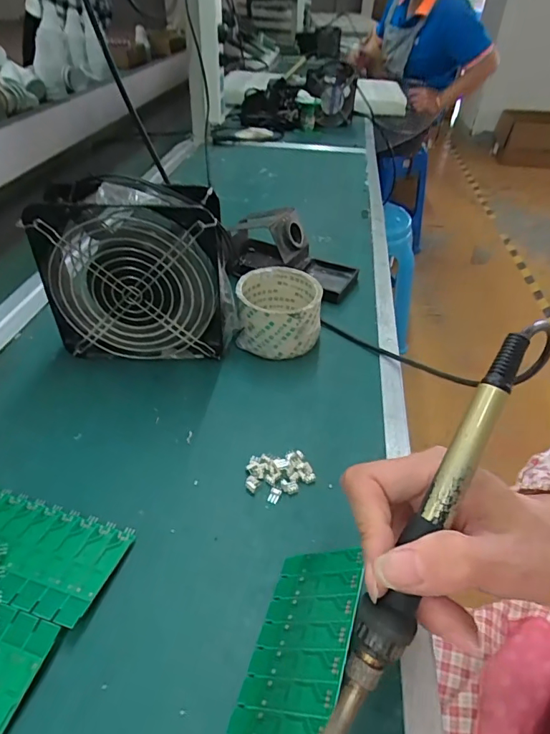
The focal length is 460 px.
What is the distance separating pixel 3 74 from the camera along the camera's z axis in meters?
1.24

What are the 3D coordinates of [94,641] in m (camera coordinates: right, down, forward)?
(-0.099, 0.152, 0.255)

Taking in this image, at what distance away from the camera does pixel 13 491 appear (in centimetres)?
32.5

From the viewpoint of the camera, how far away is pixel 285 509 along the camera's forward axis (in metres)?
0.32

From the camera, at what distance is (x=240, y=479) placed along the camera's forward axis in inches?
13.46

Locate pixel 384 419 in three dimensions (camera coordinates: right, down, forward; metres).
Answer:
(0.093, 0.045, 0.392)

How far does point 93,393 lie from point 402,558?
0.33 metres

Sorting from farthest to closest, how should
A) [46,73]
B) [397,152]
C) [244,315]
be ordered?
1. [397,152]
2. [46,73]
3. [244,315]

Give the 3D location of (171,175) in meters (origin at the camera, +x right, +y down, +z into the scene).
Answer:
(-0.196, -0.362, 0.874)

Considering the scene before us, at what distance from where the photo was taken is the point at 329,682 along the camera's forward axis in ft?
0.69

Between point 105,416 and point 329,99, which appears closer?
point 105,416

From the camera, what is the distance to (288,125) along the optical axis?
1.18 metres

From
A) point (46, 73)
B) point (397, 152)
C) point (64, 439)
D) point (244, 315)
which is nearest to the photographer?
point (64, 439)

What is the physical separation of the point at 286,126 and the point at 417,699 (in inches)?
48.14

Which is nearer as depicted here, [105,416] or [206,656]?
[206,656]

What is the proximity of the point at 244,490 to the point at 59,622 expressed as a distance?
13.6 centimetres

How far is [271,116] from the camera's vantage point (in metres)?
1.21

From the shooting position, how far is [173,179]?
844mm

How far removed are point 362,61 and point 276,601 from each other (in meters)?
2.27

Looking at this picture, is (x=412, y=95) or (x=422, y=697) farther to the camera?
(x=412, y=95)

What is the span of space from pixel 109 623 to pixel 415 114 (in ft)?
6.96

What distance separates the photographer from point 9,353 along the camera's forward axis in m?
0.45

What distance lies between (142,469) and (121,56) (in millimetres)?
2140
